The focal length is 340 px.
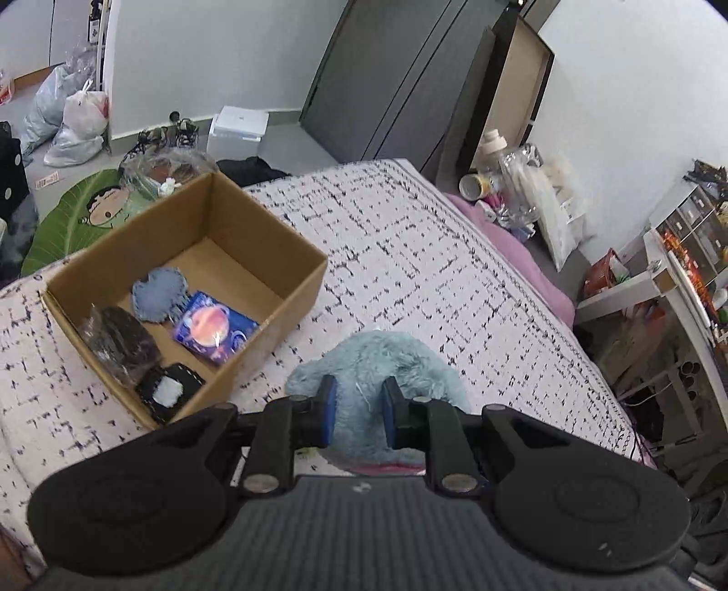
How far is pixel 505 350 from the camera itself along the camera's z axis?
43.7 cm

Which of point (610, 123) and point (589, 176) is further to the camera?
point (589, 176)

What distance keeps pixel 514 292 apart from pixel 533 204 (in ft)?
0.974

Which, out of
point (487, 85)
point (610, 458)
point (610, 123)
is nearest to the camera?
point (610, 458)

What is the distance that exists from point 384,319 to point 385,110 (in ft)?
3.511

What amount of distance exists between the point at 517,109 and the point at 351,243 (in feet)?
2.228

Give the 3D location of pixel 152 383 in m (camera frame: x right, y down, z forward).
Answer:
(-0.173, 0.067, 0.238)

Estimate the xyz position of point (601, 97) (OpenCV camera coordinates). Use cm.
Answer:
(66.6, -57.0, 62.2)

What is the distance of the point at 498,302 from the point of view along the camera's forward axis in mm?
480

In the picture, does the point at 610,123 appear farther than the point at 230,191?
Yes

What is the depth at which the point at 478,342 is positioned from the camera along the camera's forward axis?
425 mm

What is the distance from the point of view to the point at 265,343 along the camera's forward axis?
0.259 meters

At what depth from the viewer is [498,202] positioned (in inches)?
27.69

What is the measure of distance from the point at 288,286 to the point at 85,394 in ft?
0.747

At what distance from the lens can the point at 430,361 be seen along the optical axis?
0.156m

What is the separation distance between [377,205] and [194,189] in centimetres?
28.4

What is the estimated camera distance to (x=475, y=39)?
2.583 feet

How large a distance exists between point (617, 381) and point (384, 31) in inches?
56.05

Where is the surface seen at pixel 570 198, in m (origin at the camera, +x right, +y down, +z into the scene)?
(0.598, -0.300, 0.796)

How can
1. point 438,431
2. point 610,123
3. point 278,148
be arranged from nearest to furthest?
1. point 438,431
2. point 610,123
3. point 278,148

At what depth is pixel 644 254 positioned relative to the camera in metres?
0.673

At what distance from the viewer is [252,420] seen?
0.090m

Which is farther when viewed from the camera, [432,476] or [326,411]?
[326,411]
